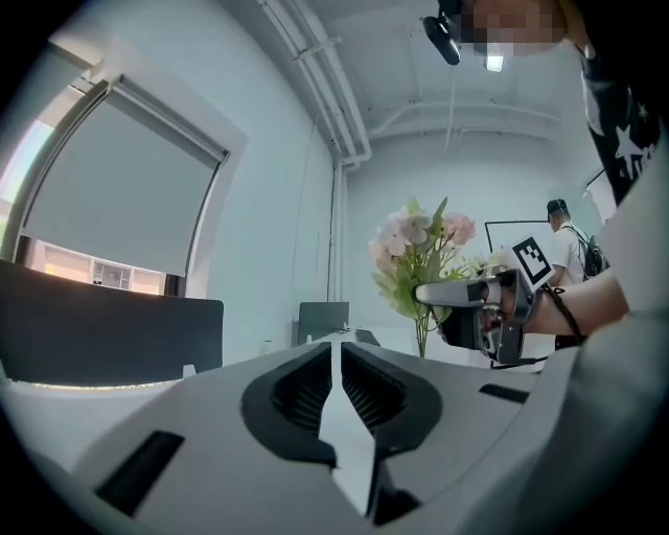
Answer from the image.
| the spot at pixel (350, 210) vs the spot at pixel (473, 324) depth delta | 1.69 m |
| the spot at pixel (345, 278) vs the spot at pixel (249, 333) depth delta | 0.96 m |
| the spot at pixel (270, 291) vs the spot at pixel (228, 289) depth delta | 0.23 m |
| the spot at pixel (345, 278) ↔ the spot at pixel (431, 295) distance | 1.42 m |
